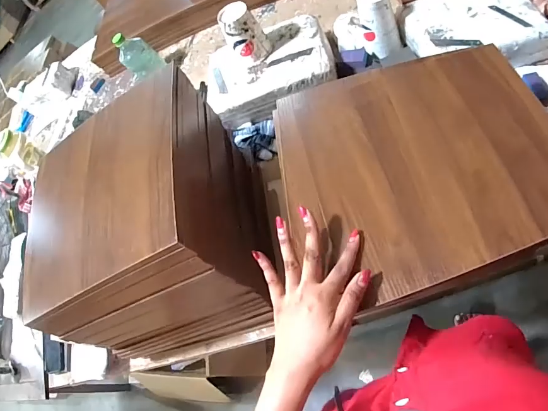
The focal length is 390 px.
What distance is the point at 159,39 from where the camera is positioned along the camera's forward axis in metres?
1.11

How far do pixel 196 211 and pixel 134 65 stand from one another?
710mm

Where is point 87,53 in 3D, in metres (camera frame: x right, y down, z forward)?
(-0.771, -0.598, 1.335)

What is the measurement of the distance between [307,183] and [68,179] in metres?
0.38

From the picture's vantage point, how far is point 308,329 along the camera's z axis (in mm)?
383

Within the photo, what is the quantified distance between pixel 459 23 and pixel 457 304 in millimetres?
1021

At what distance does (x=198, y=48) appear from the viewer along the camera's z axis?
1.05 m

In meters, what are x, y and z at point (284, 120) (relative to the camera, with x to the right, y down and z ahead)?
(0.013, -0.131, 0.590)

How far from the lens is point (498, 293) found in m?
1.25

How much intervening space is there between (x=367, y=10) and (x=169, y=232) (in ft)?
1.88

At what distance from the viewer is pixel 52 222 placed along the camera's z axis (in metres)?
0.54

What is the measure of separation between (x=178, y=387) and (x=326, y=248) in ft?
4.21

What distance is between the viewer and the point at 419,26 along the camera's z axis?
2.214 ft

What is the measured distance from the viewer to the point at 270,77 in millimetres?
766

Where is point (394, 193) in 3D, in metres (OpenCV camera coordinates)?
(0.146, -0.016, 0.456)

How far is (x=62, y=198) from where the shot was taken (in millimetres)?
550

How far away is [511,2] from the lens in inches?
24.39
